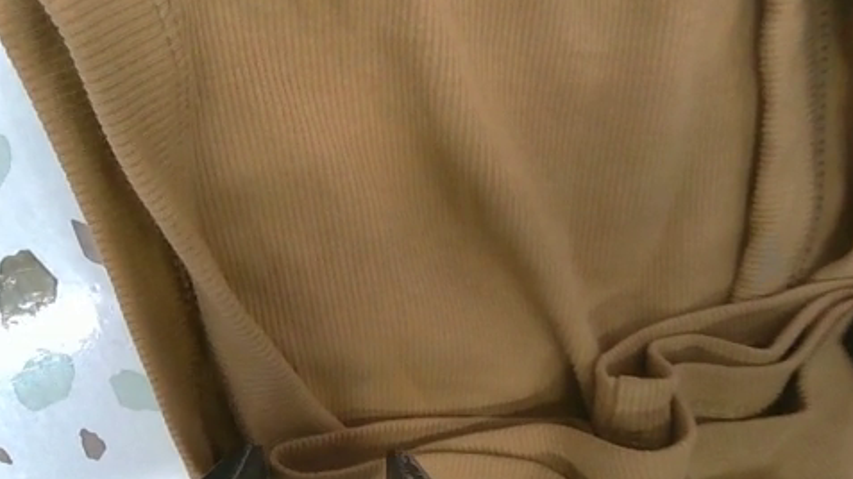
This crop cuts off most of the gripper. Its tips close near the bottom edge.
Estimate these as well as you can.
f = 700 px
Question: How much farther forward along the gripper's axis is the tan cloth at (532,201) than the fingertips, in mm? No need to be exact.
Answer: 42 millimeters

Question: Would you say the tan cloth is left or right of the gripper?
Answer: Right

